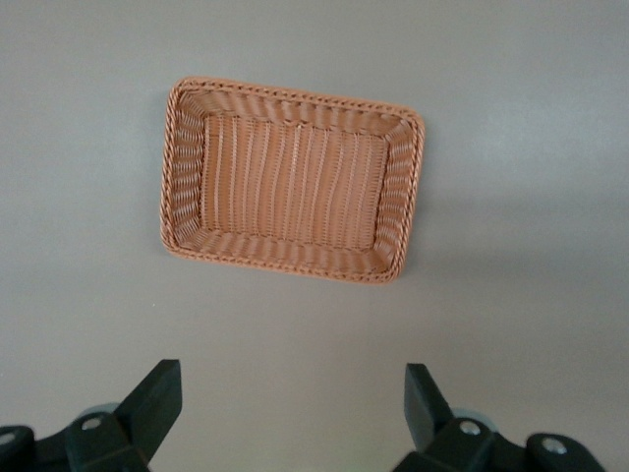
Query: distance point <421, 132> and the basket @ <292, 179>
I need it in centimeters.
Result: 19.6cm
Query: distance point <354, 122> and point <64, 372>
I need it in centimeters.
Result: 62.6cm
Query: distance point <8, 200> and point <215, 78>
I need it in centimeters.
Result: 38.8cm
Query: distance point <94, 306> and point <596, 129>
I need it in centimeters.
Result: 82.7cm
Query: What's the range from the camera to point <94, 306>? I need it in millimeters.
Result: 617mm
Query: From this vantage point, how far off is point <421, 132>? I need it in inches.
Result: 19.9in
